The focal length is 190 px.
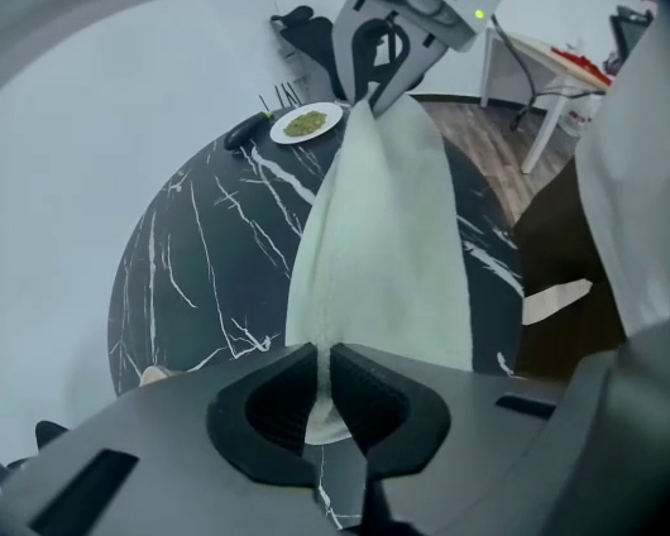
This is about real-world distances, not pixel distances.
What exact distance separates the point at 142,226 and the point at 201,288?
37.5 centimetres

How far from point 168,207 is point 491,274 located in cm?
60.8

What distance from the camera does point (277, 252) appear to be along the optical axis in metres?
0.231

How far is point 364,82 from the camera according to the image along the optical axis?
13.4cm

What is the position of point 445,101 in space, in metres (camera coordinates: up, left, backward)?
(1.522, -1.077, -1.286)

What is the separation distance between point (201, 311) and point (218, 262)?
0.074 m

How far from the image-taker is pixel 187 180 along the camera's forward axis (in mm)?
373

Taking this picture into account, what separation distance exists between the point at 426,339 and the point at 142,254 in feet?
1.814

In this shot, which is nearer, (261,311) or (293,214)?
(261,311)

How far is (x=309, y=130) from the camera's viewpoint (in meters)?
0.306

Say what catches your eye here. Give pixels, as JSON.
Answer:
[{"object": "cloth", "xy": [386, 248]}]

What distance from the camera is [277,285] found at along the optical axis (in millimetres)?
215

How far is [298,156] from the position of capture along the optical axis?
0.962 feet

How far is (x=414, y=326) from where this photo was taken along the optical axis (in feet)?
0.509

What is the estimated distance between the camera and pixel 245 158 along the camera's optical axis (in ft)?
1.094

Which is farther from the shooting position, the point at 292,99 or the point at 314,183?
the point at 292,99

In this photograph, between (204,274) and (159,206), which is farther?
(159,206)

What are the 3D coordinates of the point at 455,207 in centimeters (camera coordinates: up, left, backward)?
(6.8, -14.4, -20.1)
